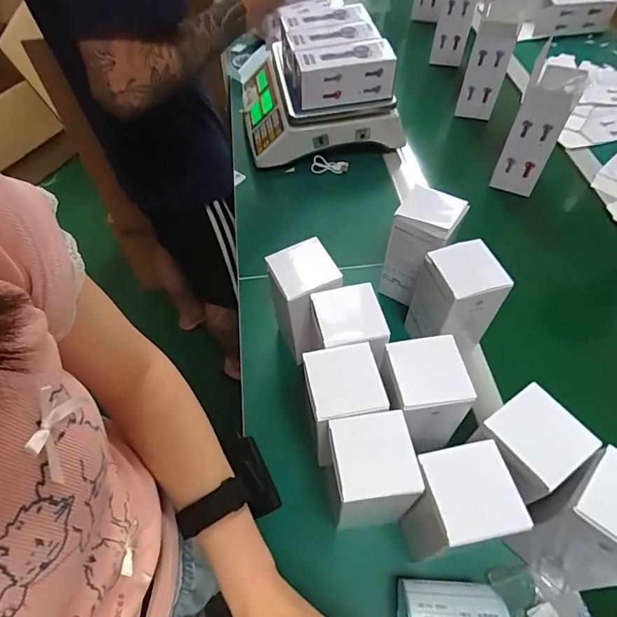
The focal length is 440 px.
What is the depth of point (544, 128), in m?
0.71
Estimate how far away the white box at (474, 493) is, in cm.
43.8
